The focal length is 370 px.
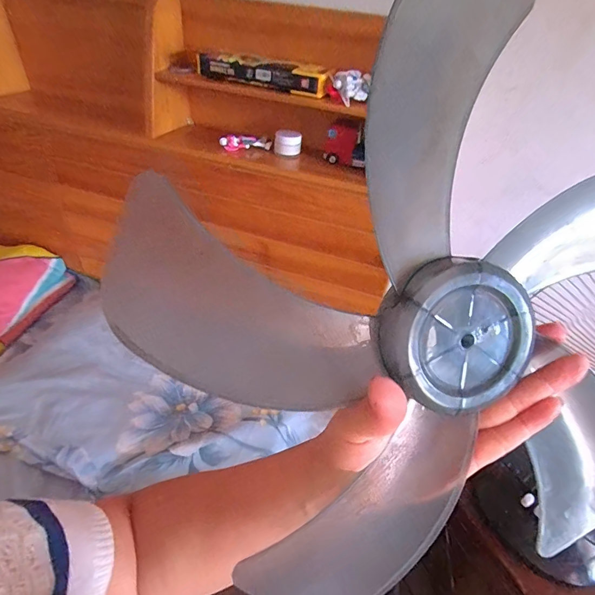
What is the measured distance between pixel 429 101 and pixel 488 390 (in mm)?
156

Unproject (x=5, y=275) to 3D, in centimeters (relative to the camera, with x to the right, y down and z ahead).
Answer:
(-70.0, -5.4, 88.7)

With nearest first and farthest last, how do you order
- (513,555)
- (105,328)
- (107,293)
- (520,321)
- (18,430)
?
1. (520,321)
2. (513,555)
3. (18,430)
4. (105,328)
5. (107,293)

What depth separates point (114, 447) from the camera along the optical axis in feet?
2.056

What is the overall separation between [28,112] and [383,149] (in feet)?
3.087

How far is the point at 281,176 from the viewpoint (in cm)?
68.9

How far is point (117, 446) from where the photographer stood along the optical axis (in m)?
0.628

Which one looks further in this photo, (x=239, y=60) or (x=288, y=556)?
(x=239, y=60)

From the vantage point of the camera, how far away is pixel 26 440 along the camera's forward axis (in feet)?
2.074

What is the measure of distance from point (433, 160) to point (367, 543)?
219 millimetres

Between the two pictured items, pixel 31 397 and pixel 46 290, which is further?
pixel 46 290

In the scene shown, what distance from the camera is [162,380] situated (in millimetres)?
732

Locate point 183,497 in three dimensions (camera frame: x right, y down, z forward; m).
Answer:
(-0.089, 0.157, 0.289)

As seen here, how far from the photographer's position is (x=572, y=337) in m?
0.445

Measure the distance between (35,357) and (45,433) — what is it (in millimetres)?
183

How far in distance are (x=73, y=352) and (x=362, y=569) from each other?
73.5 centimetres

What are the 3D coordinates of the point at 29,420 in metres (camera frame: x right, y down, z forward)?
(-0.475, 0.218, 0.657)

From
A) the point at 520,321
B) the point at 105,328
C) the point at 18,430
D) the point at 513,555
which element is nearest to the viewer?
the point at 520,321

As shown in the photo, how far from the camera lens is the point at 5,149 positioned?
0.895m

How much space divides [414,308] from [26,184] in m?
1.116

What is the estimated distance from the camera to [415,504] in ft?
0.711

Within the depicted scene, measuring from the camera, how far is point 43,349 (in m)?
0.777

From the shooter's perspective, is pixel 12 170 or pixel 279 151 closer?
pixel 279 151
